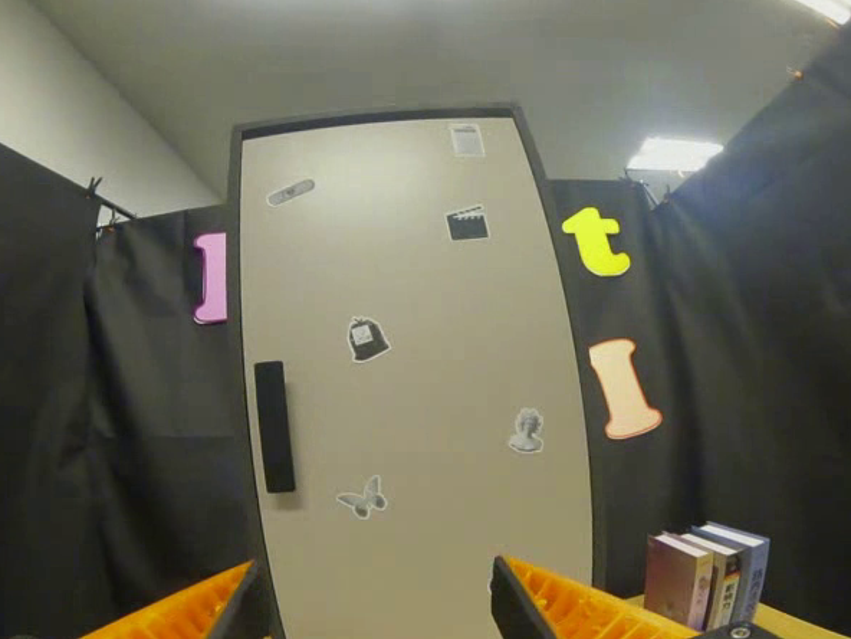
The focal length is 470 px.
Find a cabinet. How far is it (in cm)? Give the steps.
Location: (408, 406)
Edge pixels: (250, 429), (582, 395)
Apparent size = sqrt((582 - 250)^2 + (429 - 395)^2) = 334 px
Physical size: about 34.8 cm
Distance = focal length * physical size / apparent size = 470 * 34.8 / 334 = 49.0 cm
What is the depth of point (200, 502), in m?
1.13
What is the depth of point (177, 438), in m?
1.17
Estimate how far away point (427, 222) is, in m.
0.50
